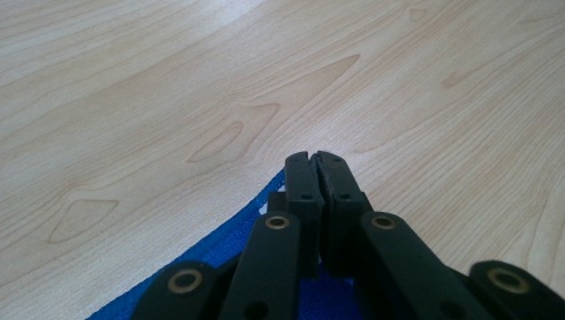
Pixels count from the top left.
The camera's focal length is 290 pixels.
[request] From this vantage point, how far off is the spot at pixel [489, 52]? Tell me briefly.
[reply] Estimated at 0.221 metres.
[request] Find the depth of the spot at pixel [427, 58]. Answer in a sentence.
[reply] I'd say 0.208 metres.
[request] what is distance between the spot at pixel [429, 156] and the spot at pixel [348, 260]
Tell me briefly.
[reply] approx 0.121 metres
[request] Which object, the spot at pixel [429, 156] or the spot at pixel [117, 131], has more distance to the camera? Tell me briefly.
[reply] The spot at pixel [429, 156], I'd say.
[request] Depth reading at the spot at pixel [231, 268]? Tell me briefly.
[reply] Around 0.066 metres.
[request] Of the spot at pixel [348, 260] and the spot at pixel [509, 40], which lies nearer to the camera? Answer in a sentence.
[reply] The spot at pixel [348, 260] is closer.
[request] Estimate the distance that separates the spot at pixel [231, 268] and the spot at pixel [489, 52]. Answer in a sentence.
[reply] I get 0.255 metres.
